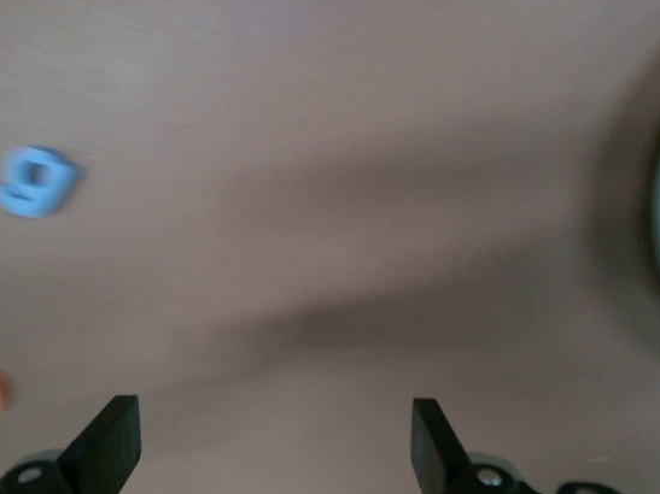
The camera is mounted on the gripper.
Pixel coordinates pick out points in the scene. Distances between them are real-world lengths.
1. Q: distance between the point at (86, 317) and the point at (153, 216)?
Best guess: 6.4 centimeters.
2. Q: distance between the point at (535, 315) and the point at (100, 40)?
Best guess: 24.5 centimeters.
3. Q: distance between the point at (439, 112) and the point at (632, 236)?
Best guess: 11.6 centimeters.
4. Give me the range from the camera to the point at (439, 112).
That's 21.4 centimeters.
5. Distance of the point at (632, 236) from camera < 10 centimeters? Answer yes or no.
No.
